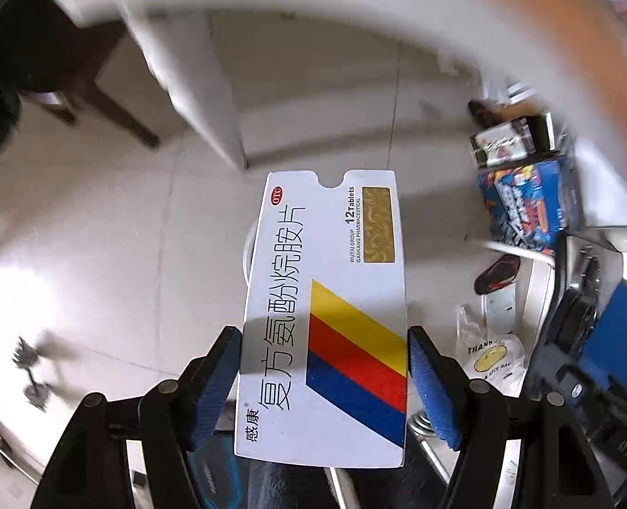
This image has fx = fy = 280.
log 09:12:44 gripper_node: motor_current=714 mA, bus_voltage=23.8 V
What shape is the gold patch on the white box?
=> The gold patch is rectangular.
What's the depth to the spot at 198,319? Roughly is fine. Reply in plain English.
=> Its depth is about 0.72 meters.
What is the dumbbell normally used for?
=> Strength exercise
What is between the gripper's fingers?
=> It is a white medicine box with coloured stripes.
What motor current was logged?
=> 714 mA
